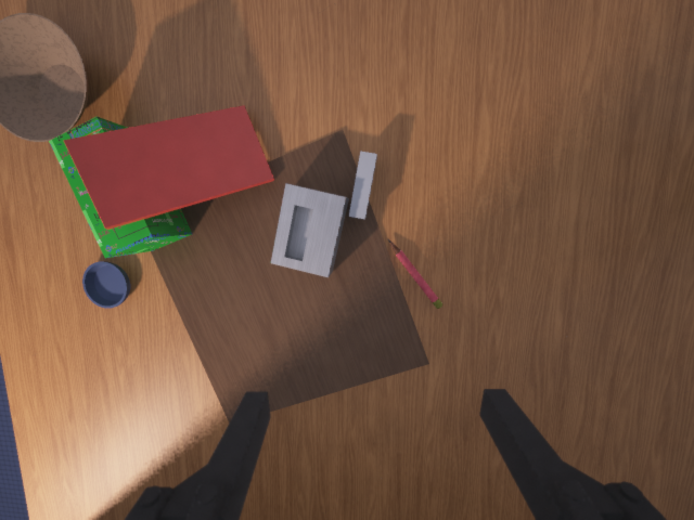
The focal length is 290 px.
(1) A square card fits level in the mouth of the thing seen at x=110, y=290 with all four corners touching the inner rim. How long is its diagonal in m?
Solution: around 0.050 metres
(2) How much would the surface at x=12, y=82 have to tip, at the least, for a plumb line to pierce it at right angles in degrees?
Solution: around 42 degrees
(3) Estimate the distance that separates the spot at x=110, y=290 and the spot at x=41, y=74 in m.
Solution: around 0.248 metres
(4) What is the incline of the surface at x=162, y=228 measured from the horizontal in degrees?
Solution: around 90 degrees
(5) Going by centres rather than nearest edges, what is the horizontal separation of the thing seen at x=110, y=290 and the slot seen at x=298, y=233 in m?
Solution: around 0.246 metres
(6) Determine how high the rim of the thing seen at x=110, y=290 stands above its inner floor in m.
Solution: around 0.009 metres
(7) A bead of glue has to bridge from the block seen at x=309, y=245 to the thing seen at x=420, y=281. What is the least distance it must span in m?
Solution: around 0.050 metres
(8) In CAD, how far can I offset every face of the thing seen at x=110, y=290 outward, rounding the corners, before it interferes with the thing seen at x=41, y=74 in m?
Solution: around 0.131 metres
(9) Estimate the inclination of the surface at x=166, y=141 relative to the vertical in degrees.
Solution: around 62 degrees
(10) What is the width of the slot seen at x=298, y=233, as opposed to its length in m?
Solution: around 0.019 metres
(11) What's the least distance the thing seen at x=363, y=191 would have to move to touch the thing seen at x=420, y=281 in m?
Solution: around 0.032 metres
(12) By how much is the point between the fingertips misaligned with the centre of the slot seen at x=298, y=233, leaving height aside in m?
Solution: around 0.096 metres
